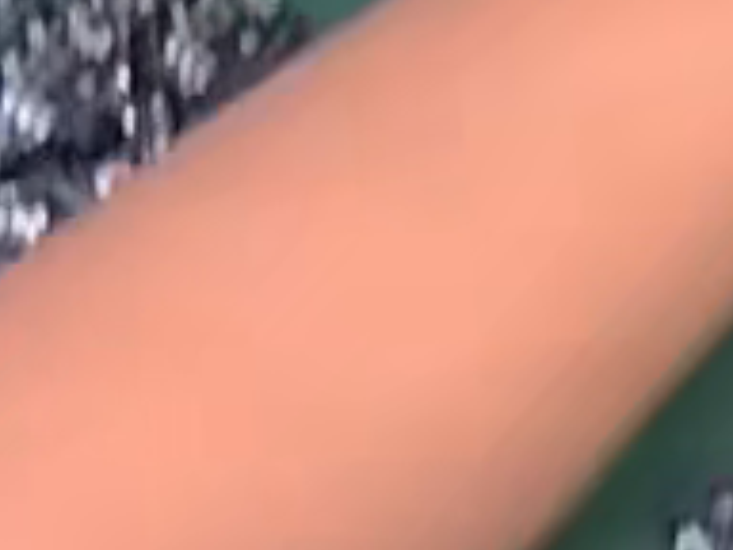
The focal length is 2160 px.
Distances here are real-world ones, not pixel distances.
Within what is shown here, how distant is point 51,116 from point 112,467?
15.8 cm

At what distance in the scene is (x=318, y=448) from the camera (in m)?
0.290

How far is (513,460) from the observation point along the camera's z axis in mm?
305

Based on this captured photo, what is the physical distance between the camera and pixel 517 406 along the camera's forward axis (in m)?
0.303

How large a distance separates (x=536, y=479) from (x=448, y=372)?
2.4 centimetres

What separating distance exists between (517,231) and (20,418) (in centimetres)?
7.3

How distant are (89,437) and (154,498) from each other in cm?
1.2

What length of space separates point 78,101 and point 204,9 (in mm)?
31

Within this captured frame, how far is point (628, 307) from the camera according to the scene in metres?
0.308

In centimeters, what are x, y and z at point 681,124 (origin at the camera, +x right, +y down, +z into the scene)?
(4.5, -2.1, 30.6)

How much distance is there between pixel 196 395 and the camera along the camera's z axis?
28.4cm

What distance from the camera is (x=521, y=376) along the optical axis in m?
0.303

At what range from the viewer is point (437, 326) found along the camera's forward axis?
29.7cm

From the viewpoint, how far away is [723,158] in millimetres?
308

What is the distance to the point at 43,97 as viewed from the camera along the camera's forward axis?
0.421m

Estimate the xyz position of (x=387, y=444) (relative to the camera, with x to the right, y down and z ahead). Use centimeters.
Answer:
(0.3, 2.3, 29.4)

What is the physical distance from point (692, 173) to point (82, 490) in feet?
0.322

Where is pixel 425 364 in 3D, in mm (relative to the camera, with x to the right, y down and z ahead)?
(8, 12, 296)
